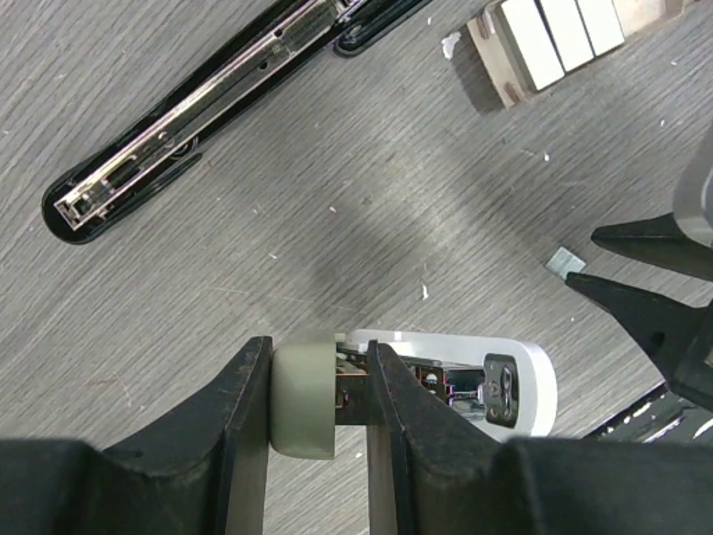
Prompt: How far into the scene is the metal staple channel located at (211, 106), counting from the camera, in cm? Tell me briefly.
Response: 20.9 cm.

Prompt: How much extra depth does pixel (31, 406) have over pixel (570, 22), in cm? Answer in a sentence.
Response: The gap is 4.4 cm.

Prompt: How far is pixel (288, 107) from me, looking through this camera, in cm? Tell me briefly.
Response: Roughly 23.1 cm.

